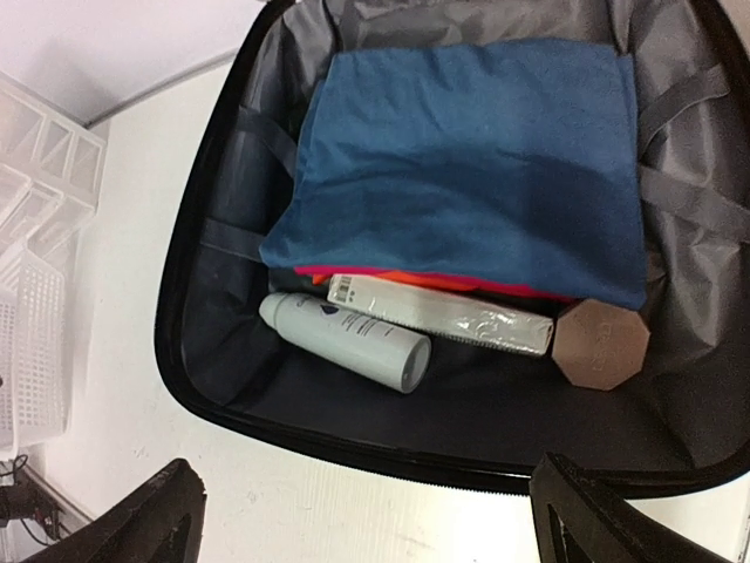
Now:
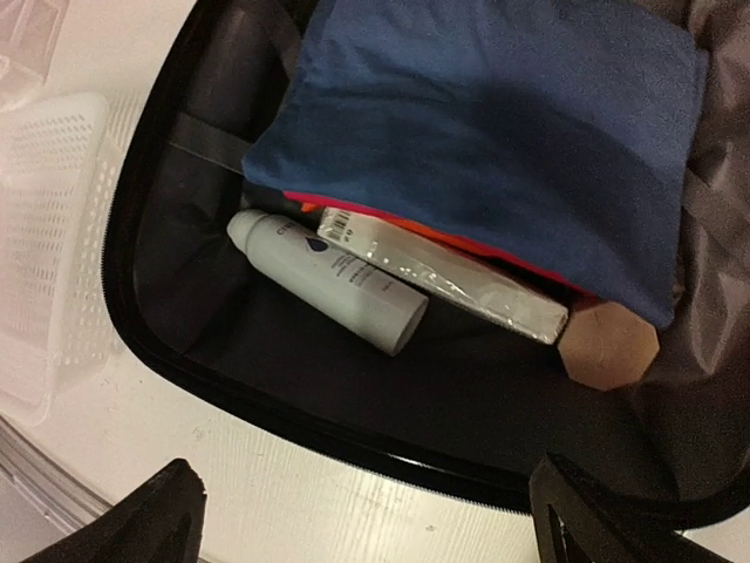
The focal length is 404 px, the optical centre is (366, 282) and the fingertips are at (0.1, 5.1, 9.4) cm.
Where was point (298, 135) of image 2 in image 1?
[300, 222]
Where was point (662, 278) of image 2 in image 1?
[629, 267]
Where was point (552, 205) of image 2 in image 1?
[508, 230]
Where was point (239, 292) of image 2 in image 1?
[272, 359]
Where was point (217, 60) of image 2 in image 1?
[230, 174]
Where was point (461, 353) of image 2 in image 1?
[467, 382]
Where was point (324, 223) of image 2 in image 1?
[331, 290]
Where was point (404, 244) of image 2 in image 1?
[397, 294]
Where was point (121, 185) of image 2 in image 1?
[165, 278]
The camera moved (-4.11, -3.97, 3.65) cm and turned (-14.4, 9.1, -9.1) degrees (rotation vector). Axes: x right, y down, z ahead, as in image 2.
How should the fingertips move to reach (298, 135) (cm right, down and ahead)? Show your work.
In image 1: (300, 222)
Lens distortion: small
Without the rotation = (300, 222) rotated by (14.4, -9.1, 9.1) degrees = (244, 90)
Disparity in x = 244 - 298 = -54 px
Pixels from centre = 244 - 366 = -122 px
Depth = (focal length · move right - pixels from centre · move ahead) / disparity = (404 · (-4.11) - (-122) · 3.65) / (-54) = (-1660.44 - (-445.3)) / (-54) = -1215.14 / (-54) = 22.5 cm
Right of the camera ≈ -4.0 cm
Down from the camera ≈ -8.7 cm
Offset = (right, down, depth) - fingertips = (-4.0, -8.7, 22.5) - (0.1, 5.1, 9.4) = (-4.1, -13.8, 13.1) cm
Between the fingers? no
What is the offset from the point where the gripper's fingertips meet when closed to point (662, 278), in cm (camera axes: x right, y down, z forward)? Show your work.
In image 1: (629, 267)
Lens distortion: too large to triangulate
Depth by eye ≈ 19.0 cm
Right of the camera ≈ 17.1 cm
Down from the camera ≈ -0.3 cm
Offset = (right, down, depth) - fingertips = (17.1, -0.3, 19.0) - (0.1, 5.1, 9.4) = (17.0, -5.4, 9.6) cm
Between the fingers? no
